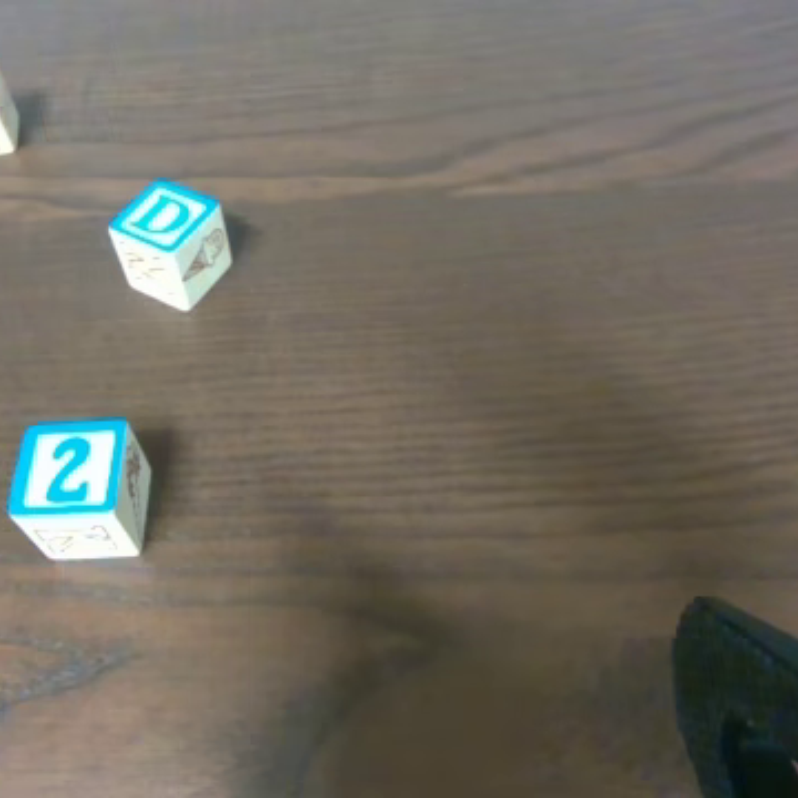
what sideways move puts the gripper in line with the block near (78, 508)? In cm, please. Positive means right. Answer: -6.3
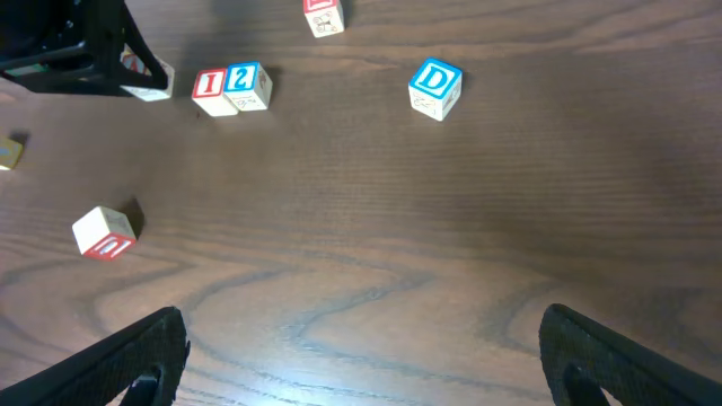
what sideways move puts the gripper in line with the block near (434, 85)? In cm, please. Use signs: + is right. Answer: 5.6
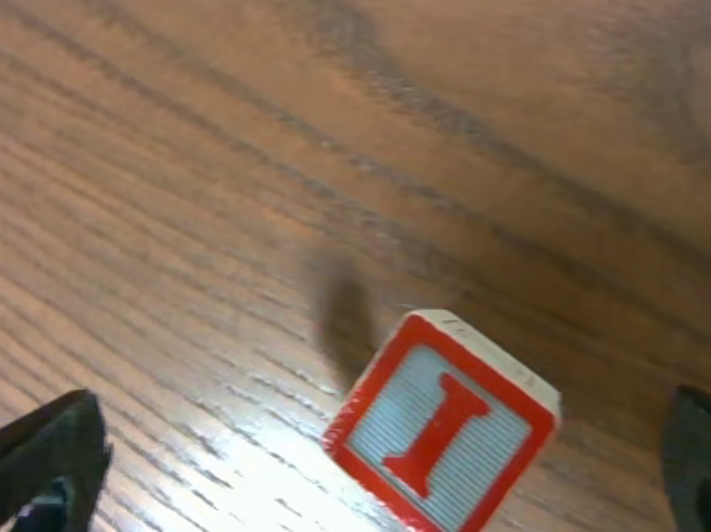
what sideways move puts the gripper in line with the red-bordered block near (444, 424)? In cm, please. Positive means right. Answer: 1.1
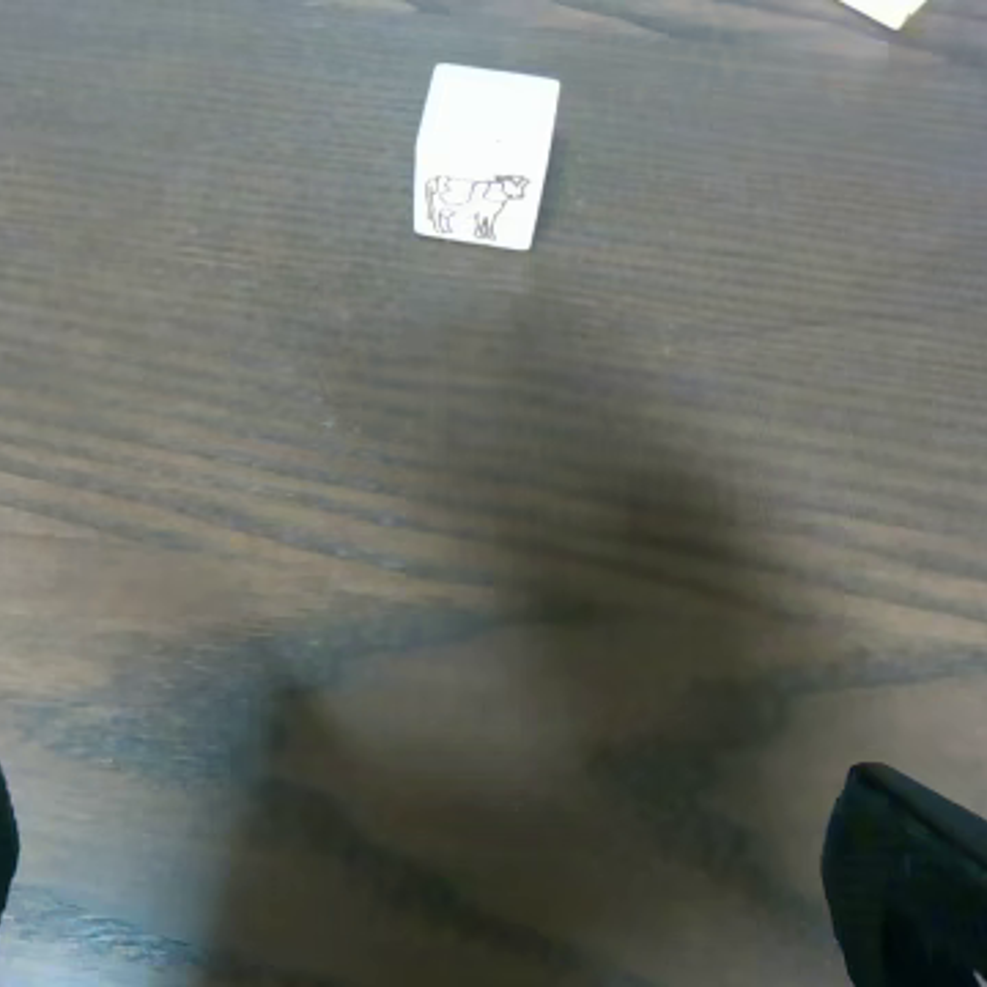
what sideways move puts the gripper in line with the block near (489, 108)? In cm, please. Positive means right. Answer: 1.9
